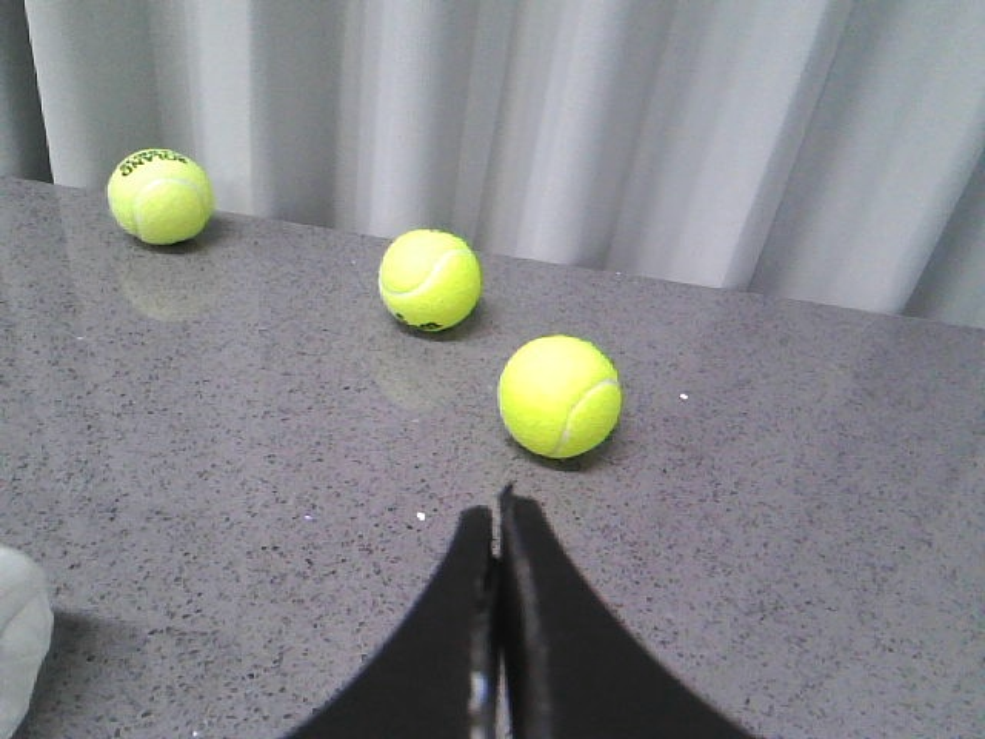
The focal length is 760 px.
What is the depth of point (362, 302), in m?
0.531
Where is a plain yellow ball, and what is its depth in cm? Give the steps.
Location: (559, 384)
Edges: (499, 397), (621, 397)
Apparent size = 621 - 499 = 122 px
Real size ~ 6.5 cm
Distance = focal length * real size / apparent size = 760 * 6.5 / 122 = 40.5 cm
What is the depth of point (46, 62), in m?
0.570
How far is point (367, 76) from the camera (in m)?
0.565
